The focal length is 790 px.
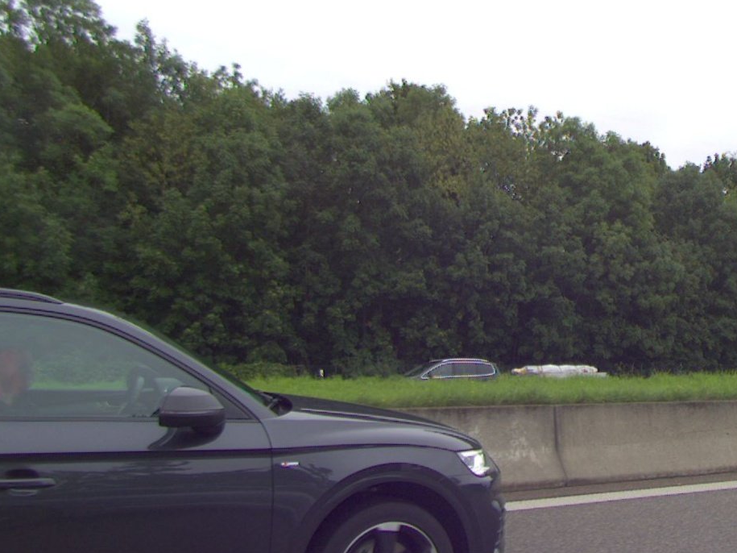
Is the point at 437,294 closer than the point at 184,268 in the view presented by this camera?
No

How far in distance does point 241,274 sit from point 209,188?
380cm

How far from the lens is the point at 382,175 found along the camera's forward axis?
3872 cm

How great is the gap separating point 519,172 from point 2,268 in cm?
2644

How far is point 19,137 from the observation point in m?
41.2

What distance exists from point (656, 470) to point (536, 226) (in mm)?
35732

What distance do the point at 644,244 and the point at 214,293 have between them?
2403cm

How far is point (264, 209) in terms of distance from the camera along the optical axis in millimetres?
37296

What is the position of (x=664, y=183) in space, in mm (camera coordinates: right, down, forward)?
(19302, -5989, 50272)

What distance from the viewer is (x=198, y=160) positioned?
120 feet

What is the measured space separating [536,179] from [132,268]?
27815 mm

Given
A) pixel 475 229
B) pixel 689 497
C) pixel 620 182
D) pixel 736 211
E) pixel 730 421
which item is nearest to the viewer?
pixel 689 497

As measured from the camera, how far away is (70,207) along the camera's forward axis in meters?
42.0

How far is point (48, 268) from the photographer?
34.6 meters

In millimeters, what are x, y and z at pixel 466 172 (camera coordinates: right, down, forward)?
(5190, -5222, 41735)

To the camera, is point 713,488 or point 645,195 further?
point 645,195

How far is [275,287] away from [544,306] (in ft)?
53.1

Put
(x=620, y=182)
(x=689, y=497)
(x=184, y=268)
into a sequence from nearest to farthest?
(x=689, y=497)
(x=184, y=268)
(x=620, y=182)

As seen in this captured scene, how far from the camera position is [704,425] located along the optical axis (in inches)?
348

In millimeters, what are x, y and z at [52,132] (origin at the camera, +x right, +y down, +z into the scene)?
(-14992, -6566, 42374)

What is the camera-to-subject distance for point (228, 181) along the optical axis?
124 feet

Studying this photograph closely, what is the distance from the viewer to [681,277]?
154 ft

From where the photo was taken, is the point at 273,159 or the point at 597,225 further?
the point at 597,225
